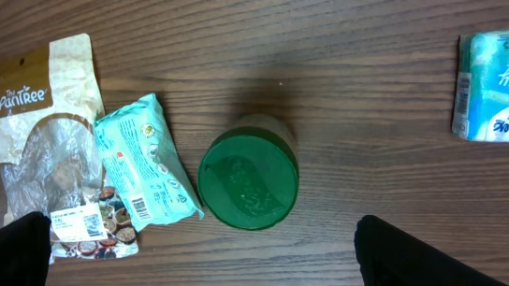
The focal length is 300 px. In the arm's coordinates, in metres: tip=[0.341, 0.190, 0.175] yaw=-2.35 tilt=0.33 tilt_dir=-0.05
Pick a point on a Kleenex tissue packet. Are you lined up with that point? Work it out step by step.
Kleenex tissue packet: pixel (482, 120)
Where the gripper would land: (246, 145)
Error right in the picture ≈ 0.154 m
Error up in the picture ≈ 0.013 m
Picture right, in the arm's axes = (cos(yaw), sin(yaw)) = (cos(-2.35), sin(-2.35)) = (-0.703, -0.711)
Picture up, in the arm's axes = (-sin(yaw), cos(yaw)) = (0.711, -0.703)
Move = error right * picture right + error up * picture up = 0.154 * (-0.703, -0.711) + 0.013 * (0.711, -0.703) = (-0.099, -0.119) m
Target = tip + move = (0.341, 0.190) + (-0.099, -0.119) = (0.242, 0.071) m
Length of the move = sqrt((-0.099)^2 + (-0.119)^2) = 0.155 m
Lined up (within 0.02 m)? 0.155 >= 0.02, so no
